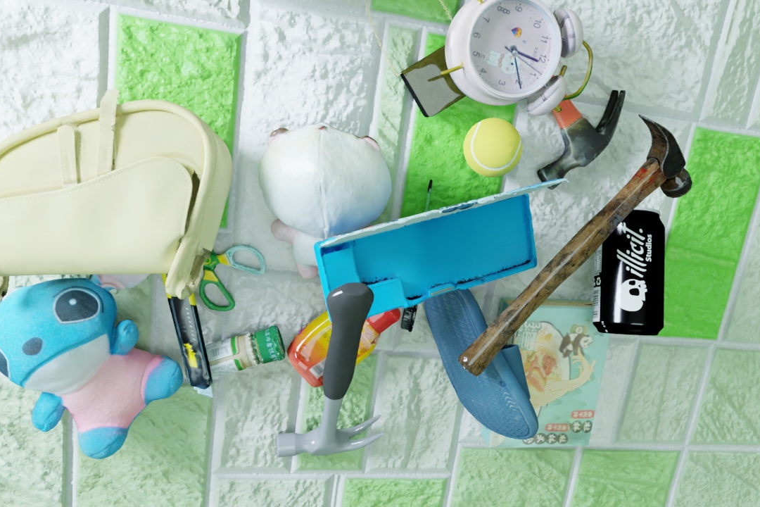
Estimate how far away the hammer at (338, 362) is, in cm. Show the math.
Edges: (333, 290), (342, 452)
Physical size across the view ≈ 17.5 cm
Apparent size = √((342 - 333)² + (452 - 290)²) = 162 px
Focal length ≈ 650 px
Distance = focal length · physical size / apparent size = 650 · 17.5 / 162 = 70.2 cm
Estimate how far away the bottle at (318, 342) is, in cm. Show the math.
Edges: (306, 381), (398, 309)
Physical size across the view ≈ 13.7 cm
Apparent size = √((398 - 306)² + (381 - 309)²) = 117 px
Distance = focal length · physical size / apparent size = 650 · 13.7 / 117 = 76.1 cm
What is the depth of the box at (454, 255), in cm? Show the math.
Edges: (314, 246), (566, 180)
Physical size across the view ≈ 26.3 cm
Apparent size = √((566 - 314)² + (246 - 180)²) = 260 px
Distance = focal length · physical size / apparent size = 650 · 26.3 / 260 = 65.8 cm
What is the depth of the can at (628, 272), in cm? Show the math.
Edges: (633, 209), (629, 335)
Physical size across the view ≈ 15.0 cm
Apparent size = √((633 - 629)² + (335 - 209)²) = 126 px
Distance = focal length · physical size / apparent size = 650 · 15.0 / 126 = 77.4 cm
